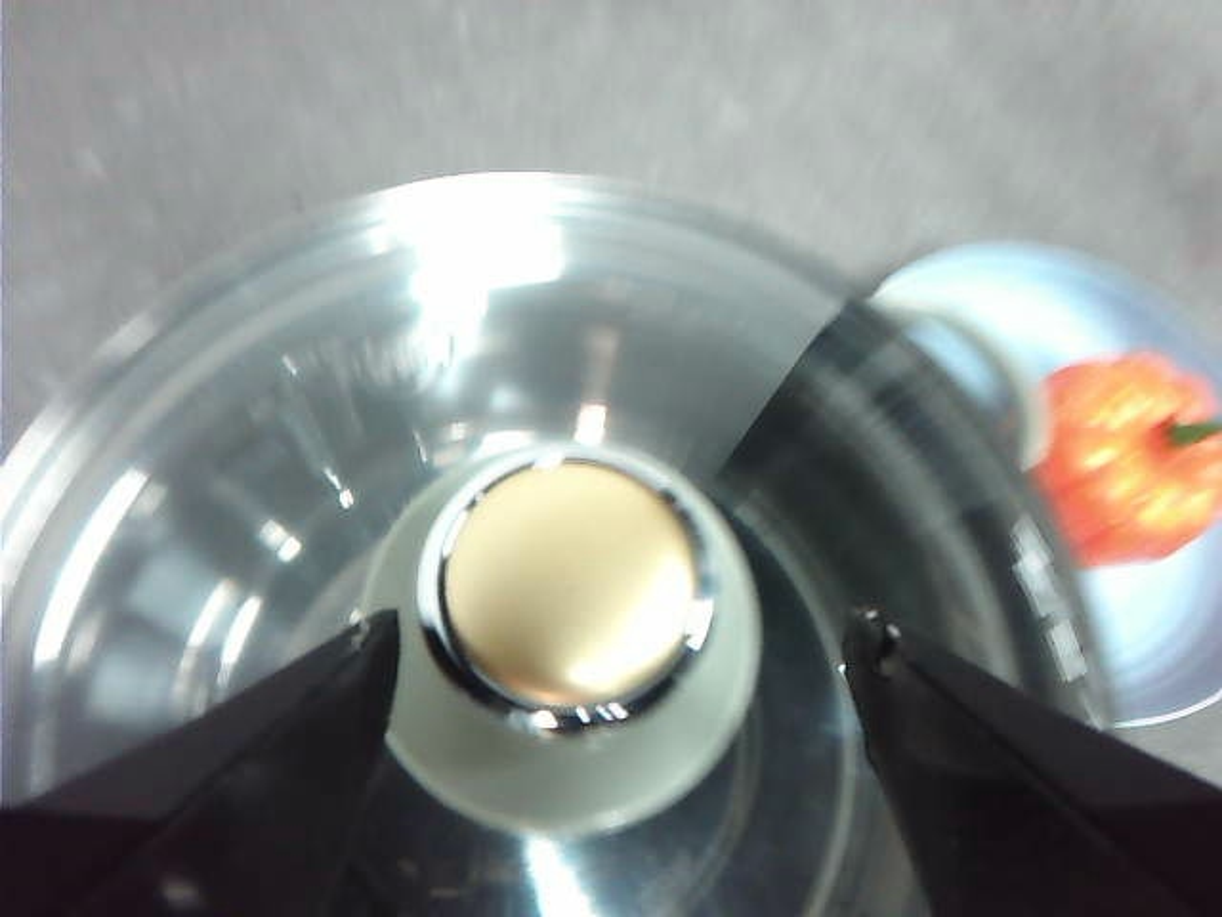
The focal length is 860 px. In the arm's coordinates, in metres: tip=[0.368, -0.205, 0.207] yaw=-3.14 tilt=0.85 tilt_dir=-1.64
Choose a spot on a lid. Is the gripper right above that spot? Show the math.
Lid: at (440, 362)
Spot straight below the gripper: (624, 635)
Error right in the image ~ -0.044 m
Error up in the image ~ 0.094 m
Image right, in the arm's axes = (cos(yaw), sin(yaw)) = (cos(-3.14), sin(-3.14)) = (-1.000, -0.002)
Image up, in the arm's axes = (-sin(yaw), cos(yaw)) = (0.002, -1.000)
Move = error right * image right + error up * image up = -0.044 * (-1.000, -0.002) + 0.094 * (0.002, -1.000) = (0.044, -0.094) m
Goal = tip + move = (0.368, -0.205) + (0.044, -0.094) = (0.412, -0.299) m
Length of the move = sqrt(0.044**2 + (-0.094)**2) = 0.104 m
Lined up (within 0.02 m)? 0.104 >= 0.02, so no
